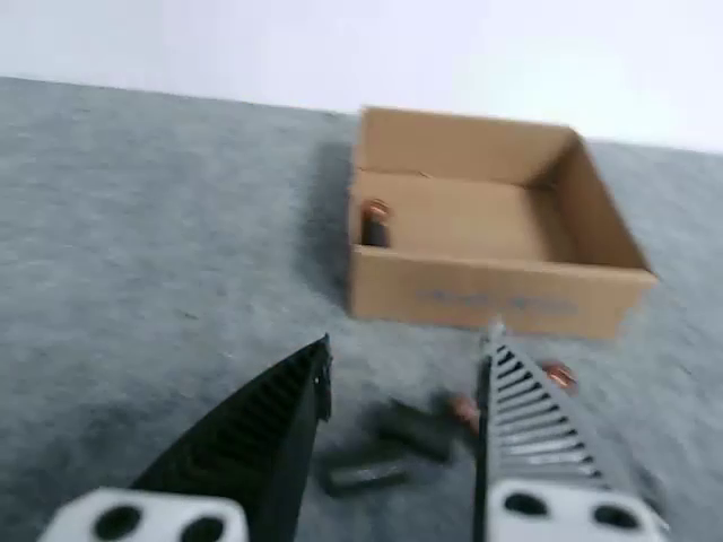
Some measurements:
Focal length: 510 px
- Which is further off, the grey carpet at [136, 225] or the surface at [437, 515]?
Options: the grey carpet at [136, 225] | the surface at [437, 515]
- the grey carpet at [136, 225]
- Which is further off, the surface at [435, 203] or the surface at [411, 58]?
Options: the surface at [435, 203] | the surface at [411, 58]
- the surface at [411, 58]
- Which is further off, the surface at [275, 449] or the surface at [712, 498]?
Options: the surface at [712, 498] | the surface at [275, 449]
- the surface at [712, 498]
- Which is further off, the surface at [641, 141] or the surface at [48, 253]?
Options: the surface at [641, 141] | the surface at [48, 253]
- the surface at [641, 141]
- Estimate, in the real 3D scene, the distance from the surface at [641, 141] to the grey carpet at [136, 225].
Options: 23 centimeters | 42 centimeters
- 42 centimeters
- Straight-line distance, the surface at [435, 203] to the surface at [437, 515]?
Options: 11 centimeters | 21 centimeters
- 21 centimeters
